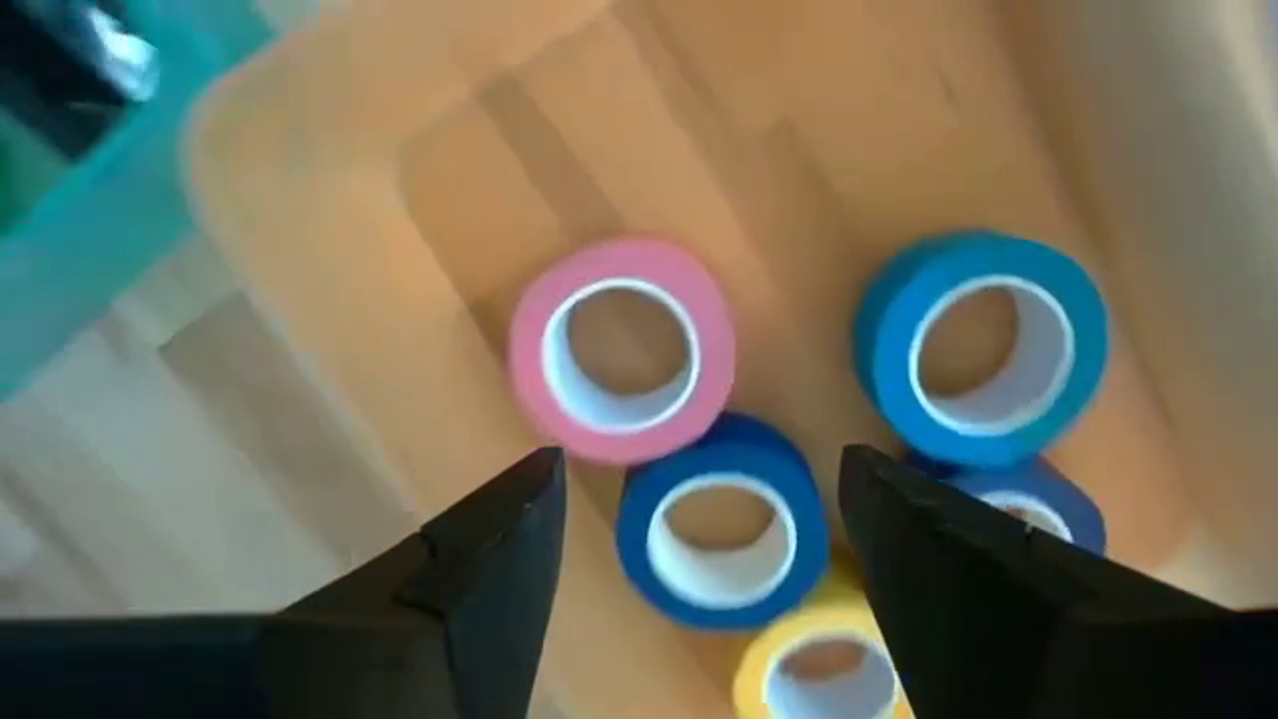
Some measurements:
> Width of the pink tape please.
around 6.0 centimetres
